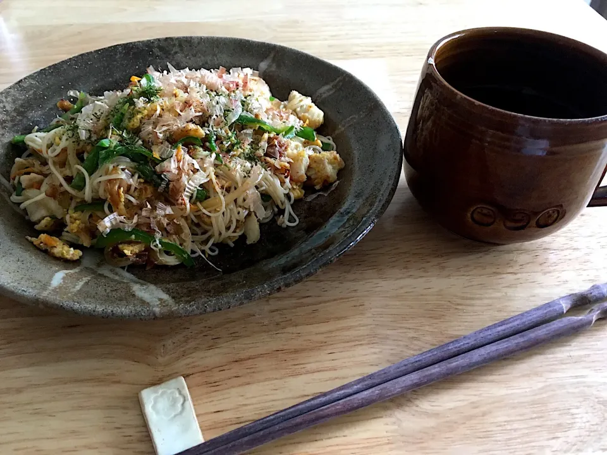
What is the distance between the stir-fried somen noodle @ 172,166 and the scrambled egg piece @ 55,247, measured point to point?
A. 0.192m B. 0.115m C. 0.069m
C
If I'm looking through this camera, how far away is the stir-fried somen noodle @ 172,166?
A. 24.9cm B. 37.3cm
B
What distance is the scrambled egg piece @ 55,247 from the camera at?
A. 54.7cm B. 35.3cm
B
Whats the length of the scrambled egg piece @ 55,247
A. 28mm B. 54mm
A
